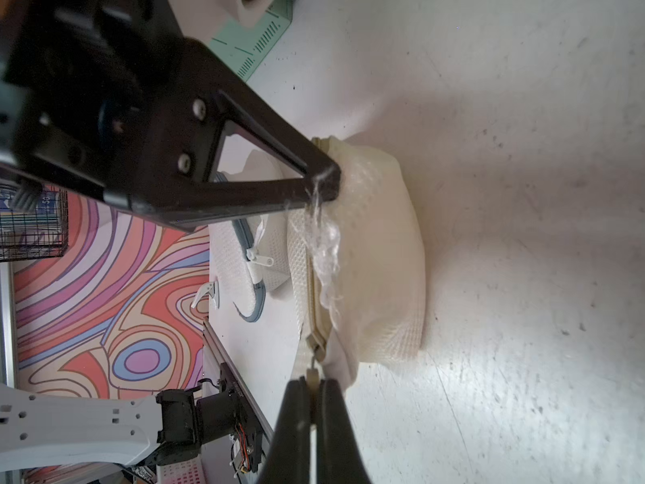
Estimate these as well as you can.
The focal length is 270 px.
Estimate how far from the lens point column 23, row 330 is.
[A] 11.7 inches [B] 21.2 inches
B
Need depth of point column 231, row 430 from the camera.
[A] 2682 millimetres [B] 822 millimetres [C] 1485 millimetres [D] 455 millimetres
D
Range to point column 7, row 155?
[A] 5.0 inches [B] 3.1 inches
B
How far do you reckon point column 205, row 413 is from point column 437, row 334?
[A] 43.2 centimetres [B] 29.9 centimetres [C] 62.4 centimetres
A
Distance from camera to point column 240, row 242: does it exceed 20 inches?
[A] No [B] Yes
A
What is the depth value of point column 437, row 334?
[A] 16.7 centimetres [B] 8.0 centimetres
A
